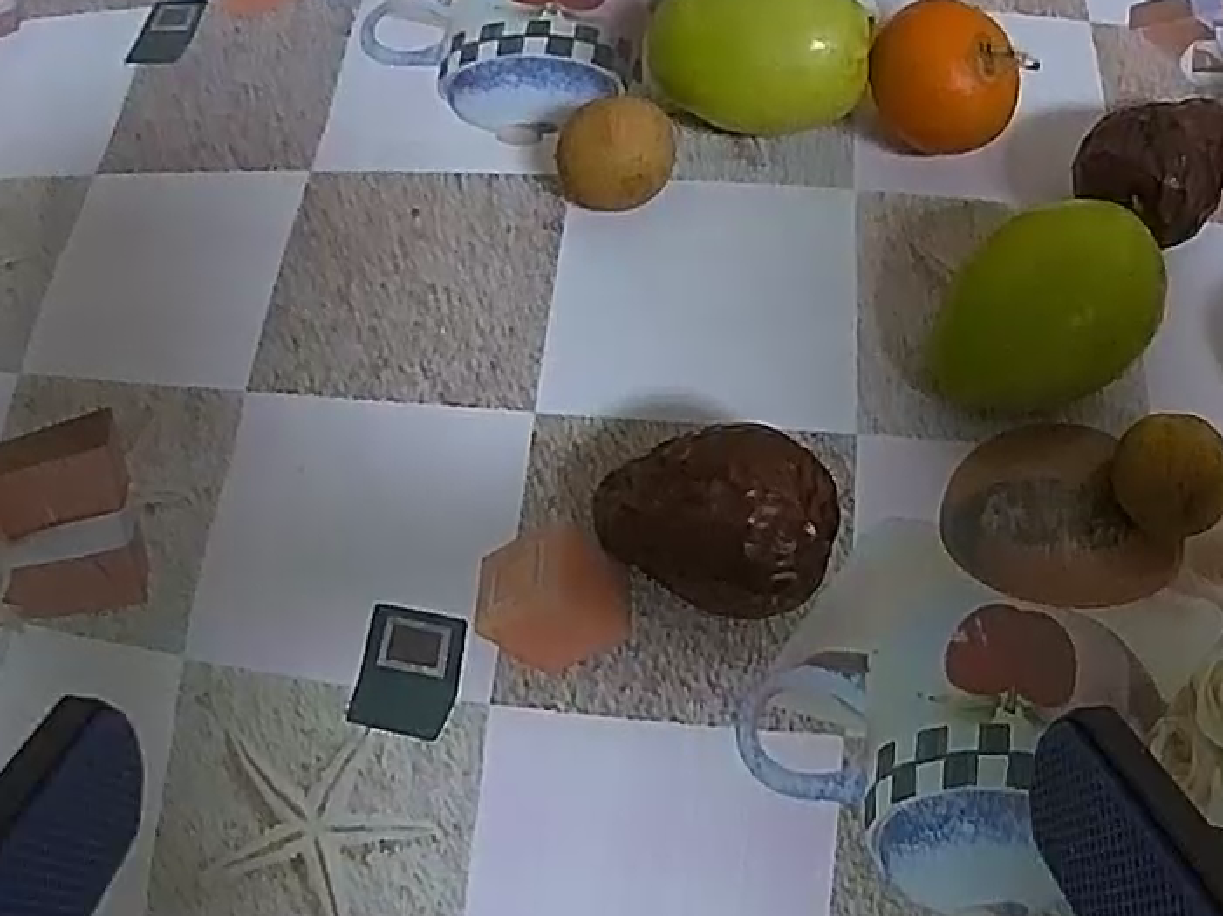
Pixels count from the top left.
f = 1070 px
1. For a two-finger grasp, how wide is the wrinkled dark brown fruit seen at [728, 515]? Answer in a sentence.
A gripper closing on the wrinkled dark brown fruit seen at [728, 515] needs an opening of about 0.040 m.
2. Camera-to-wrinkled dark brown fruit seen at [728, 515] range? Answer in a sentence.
From the lens, the wrinkled dark brown fruit seen at [728, 515] is about 0.177 m away.
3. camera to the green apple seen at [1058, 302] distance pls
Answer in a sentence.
The distance from the camera to the green apple seen at [1058, 302] is 0.185 m.
